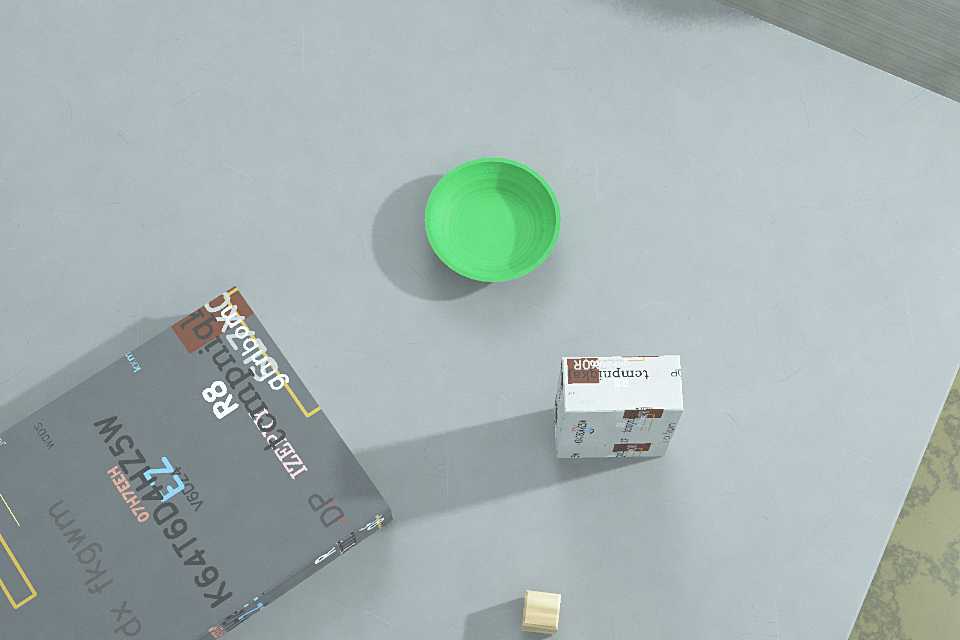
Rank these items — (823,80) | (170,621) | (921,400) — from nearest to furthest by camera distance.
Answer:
(170,621) < (921,400) < (823,80)

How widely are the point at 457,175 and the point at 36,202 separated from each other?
271 millimetres

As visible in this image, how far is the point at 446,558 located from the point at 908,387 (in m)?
0.304

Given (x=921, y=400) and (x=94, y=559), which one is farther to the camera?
(x=921, y=400)

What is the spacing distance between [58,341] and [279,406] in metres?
0.155

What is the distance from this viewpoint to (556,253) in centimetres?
102.2

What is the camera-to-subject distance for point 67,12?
1082mm

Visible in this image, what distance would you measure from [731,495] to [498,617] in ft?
0.521

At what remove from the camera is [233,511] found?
0.933 m

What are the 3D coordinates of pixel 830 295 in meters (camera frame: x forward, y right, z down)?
(1.013, 0.221, -0.015)

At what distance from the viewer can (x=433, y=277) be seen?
101.6 centimetres

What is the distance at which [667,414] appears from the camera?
894 mm

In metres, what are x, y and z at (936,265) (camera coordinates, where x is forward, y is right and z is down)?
(1.021, 0.290, -0.035)

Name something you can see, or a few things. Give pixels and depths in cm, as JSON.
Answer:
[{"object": "bowl", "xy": [492, 219], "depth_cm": 102.6}, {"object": "block", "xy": [541, 612], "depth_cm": 92.3}]

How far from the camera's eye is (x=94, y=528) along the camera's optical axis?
92.9 centimetres

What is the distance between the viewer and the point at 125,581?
3.014 ft

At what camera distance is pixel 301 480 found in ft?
3.084

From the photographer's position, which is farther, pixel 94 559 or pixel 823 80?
pixel 823 80
